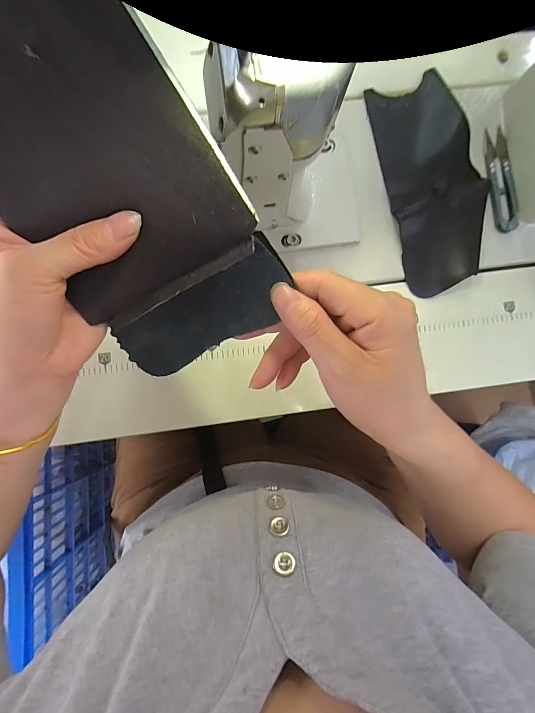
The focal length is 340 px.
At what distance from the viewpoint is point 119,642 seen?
16.2 centimetres

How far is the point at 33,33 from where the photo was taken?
5.65 inches

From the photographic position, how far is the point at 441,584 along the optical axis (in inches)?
7.38

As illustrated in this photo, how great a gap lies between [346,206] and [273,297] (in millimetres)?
189

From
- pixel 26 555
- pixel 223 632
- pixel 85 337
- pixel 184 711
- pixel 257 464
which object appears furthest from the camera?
pixel 26 555

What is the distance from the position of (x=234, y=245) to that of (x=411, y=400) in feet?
0.415

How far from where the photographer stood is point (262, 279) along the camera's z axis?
0.623ft

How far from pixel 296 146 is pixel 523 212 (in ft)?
0.870

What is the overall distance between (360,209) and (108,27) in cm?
24.2

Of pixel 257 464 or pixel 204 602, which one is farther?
pixel 257 464

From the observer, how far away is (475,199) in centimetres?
33.2

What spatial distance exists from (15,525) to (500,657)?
32.1 centimetres

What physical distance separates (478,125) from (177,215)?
34.1 cm

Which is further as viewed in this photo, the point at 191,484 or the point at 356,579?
the point at 191,484

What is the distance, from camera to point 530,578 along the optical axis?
8.41 inches

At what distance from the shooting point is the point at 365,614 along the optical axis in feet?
0.565

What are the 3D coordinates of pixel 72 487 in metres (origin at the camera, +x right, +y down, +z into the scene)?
(-0.341, 0.229, 0.599)

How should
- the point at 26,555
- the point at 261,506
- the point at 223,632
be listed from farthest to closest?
the point at 26,555
the point at 261,506
the point at 223,632

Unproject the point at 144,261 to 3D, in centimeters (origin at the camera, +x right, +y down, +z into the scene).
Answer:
(-6.8, -5.2, 18.9)

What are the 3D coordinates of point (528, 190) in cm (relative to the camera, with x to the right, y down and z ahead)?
(24.6, -15.6, 32.2)

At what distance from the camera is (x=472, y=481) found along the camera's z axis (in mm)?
227

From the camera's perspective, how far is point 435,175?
1.070ft

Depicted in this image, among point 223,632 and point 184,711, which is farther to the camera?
point 223,632
